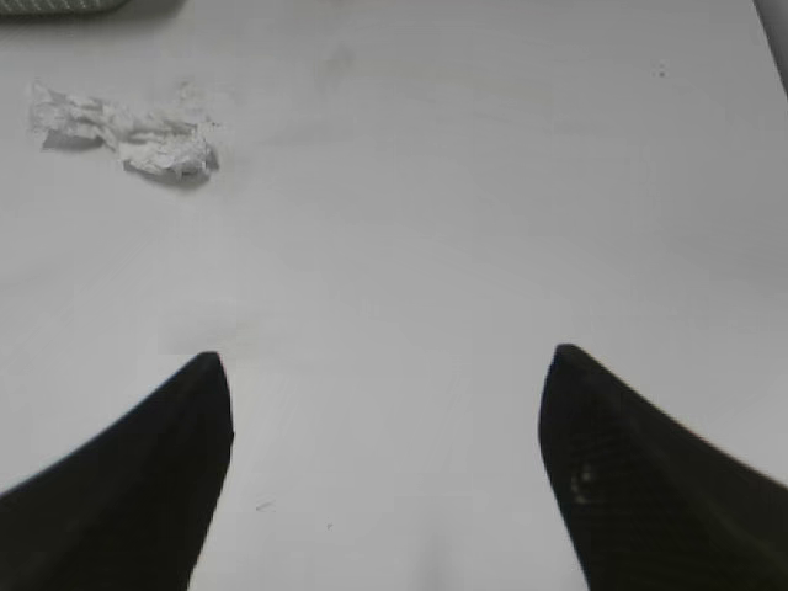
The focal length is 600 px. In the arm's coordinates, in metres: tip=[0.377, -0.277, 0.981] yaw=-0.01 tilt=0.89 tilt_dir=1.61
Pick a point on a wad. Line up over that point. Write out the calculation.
Wad: pixel (124, 129)
Spot straight below the gripper: (407, 506)
Error right in the picture ≈ -0.171 m
Error up in the picture ≈ 0.224 m
Picture right, in the arm's axes = (cos(yaw), sin(yaw)) = (cos(-0.01), sin(-0.01)) = (1.000, -0.010)
Picture up, in the arm's axes = (-sin(yaw), cos(yaw)) = (0.010, 1.000)
Move = error right × picture right + error up × picture up = -0.171 × (1.000, -0.010) + 0.224 × (0.010, 1.000) = (-0.169, 0.226) m
Target = tip + move = (0.377, -0.277) + (-0.169, 0.226) = (0.208, -0.051) m
Distance to move = √((-0.169)² + 0.226²) = 0.282 m
Already lined up (within 0.02 m)? 0.282 ≥ 0.02, so no
